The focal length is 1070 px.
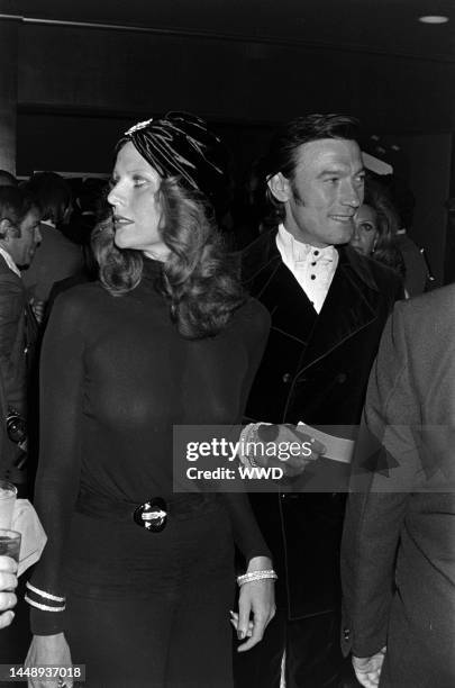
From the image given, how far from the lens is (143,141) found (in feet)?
6.44

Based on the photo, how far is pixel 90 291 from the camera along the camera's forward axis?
187 cm

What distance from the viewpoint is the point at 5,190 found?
157 inches

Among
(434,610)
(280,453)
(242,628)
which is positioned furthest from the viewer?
(280,453)

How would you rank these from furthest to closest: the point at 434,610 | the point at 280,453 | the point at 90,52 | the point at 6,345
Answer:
1. the point at 90,52
2. the point at 6,345
3. the point at 280,453
4. the point at 434,610

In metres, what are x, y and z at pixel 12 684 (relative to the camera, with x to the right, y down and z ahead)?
(-0.57, 0.91, 2.86)

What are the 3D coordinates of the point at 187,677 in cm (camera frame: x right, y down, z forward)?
(-7, 56, 181)

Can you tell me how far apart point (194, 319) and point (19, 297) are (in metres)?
1.57

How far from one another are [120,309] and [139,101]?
17.4 ft

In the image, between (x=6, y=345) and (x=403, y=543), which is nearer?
(x=403, y=543)

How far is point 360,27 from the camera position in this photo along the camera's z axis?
6688 mm

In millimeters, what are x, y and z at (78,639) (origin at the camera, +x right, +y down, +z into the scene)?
(-248, 489, 1776)

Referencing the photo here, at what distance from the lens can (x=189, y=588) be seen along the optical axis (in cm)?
182

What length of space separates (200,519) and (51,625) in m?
0.31

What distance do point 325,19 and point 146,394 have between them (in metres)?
5.20

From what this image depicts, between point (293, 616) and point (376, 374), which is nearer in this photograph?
point (376, 374)

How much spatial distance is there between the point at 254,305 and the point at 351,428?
0.54m

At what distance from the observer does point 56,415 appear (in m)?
1.75

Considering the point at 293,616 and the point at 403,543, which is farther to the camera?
the point at 293,616

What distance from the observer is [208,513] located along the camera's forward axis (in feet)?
6.10

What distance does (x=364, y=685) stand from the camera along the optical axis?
1.88 meters

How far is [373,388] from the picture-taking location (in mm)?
1722

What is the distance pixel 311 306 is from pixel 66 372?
3.05ft
